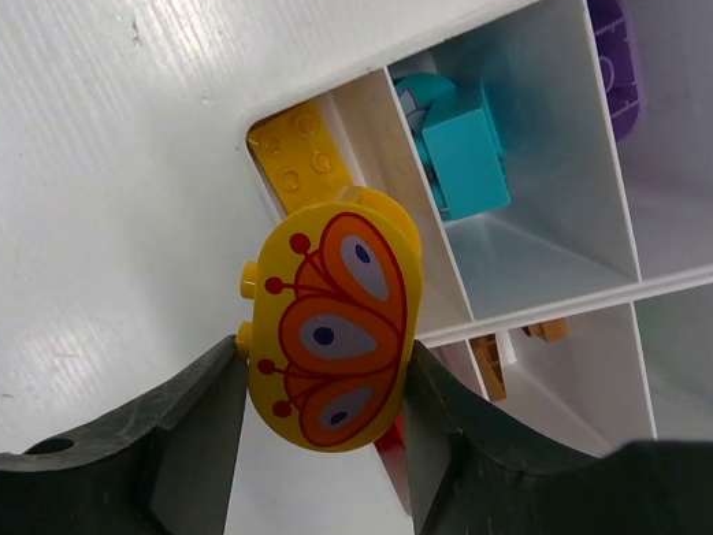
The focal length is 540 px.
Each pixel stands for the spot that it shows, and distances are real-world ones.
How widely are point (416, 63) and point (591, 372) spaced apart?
15.5cm

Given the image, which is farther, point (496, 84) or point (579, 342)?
point (579, 342)

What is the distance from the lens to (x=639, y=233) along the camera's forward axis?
20.0 cm

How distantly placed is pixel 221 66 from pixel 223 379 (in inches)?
6.31

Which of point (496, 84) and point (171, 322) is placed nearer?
point (496, 84)

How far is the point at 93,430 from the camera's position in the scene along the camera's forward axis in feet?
0.270

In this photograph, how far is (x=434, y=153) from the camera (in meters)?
0.166

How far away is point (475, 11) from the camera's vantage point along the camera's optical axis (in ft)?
0.810

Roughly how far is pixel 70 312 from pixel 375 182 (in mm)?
153

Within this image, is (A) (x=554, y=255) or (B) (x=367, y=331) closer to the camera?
(B) (x=367, y=331)

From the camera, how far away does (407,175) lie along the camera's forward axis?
0.605 ft

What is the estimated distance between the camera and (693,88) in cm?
18.1

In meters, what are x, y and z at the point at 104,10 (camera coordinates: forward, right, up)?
(0.213, -0.101, 0.103)

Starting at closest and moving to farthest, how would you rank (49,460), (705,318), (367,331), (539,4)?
(49,460), (367,331), (539,4), (705,318)

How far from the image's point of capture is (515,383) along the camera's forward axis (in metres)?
0.297

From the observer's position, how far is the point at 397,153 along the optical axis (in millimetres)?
184

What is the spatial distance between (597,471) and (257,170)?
201 millimetres

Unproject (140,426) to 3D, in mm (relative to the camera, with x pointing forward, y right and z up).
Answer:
(83, -34, -25)

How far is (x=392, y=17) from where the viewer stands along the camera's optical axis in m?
0.241

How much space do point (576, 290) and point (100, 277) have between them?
201 millimetres

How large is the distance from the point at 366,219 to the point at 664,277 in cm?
11.3

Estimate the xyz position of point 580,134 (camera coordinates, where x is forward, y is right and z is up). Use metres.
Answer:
(0.169, 0.070, 0.041)

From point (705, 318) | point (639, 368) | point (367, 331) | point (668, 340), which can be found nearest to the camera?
point (367, 331)
